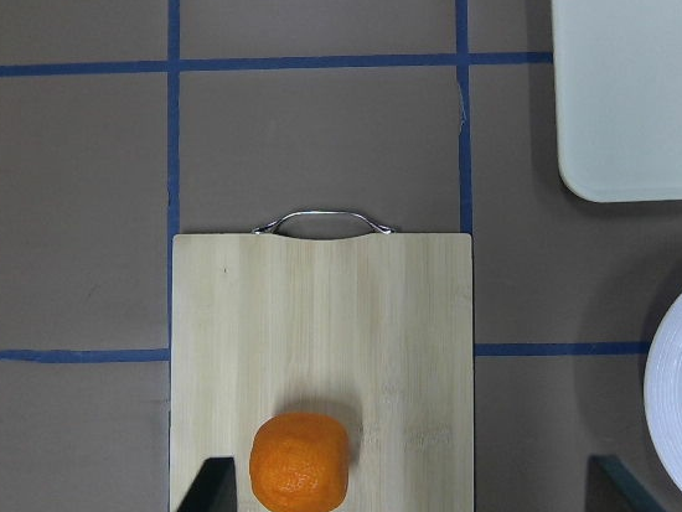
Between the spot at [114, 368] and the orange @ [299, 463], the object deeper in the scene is the spot at [114, 368].
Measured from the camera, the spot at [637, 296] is 45.4 cm away.
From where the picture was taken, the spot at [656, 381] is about 42.0 cm away.
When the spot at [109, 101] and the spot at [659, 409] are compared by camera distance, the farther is the spot at [109, 101].
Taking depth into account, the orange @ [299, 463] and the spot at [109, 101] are 33.5 cm apart.
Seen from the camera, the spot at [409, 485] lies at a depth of 45.1 cm.
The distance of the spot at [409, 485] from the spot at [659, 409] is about 19.8 cm.
